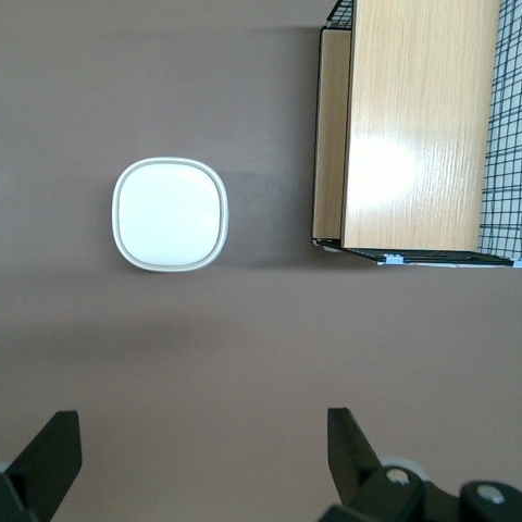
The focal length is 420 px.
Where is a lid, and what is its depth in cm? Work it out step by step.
Location: (170, 200)
Edge pixels: (112, 214), (227, 214)
Apparent size = 227 - 112 = 115 px
Real size ≈ 13.1 cm
Depth = focal length · real size / apparent size = 420 · 13.1 / 115 = 47.8 cm
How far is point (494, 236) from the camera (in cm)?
44.9
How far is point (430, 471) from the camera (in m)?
0.674
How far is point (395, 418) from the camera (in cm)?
66.1
